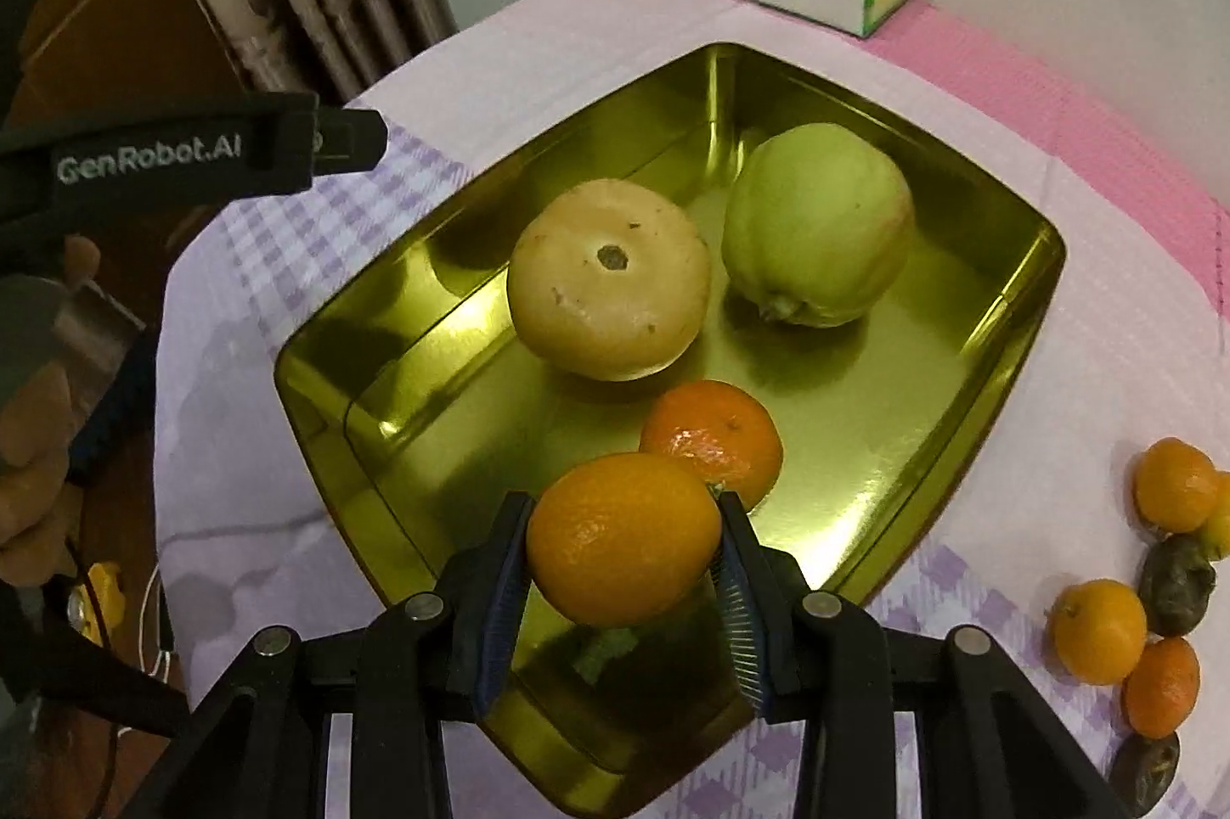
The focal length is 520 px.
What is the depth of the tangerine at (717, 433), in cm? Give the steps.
Actual span ≈ 4.0 cm
Opposite edges: (655, 403), (782, 466)
Span in the image = sqrt((782 - 655)^2 + (466 - 403)^2) = 142 px
Distance from the camera = focal length * actual span / span in the image = 520 * 4.0 / 142 = 14.6 cm
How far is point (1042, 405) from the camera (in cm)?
15.6
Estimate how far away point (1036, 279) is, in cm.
14.9
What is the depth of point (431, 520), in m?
0.17
